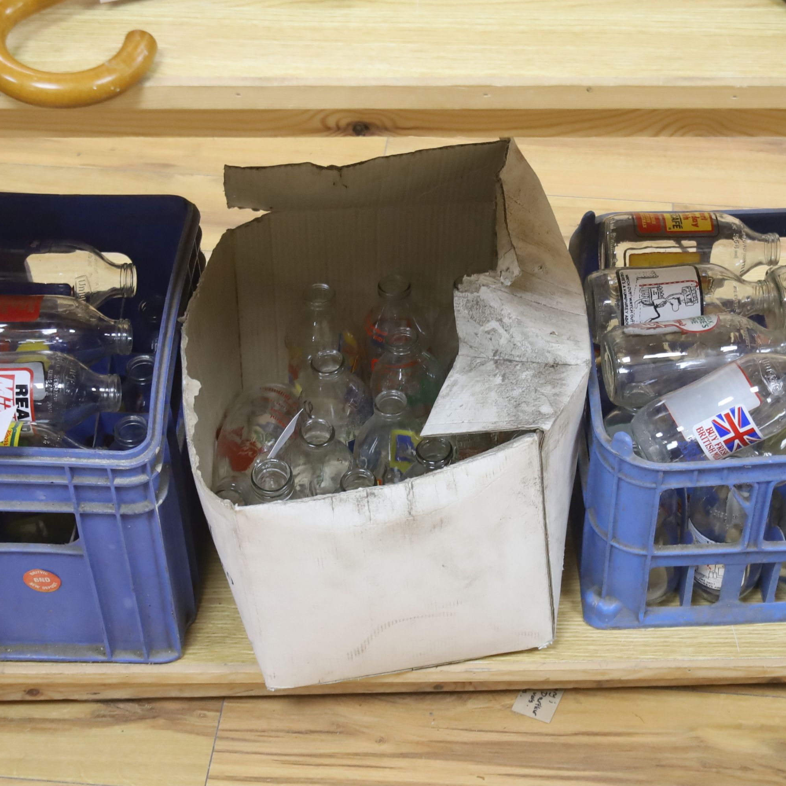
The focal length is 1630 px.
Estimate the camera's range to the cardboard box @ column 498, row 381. 5 ft.
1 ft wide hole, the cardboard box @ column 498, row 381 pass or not Nope.
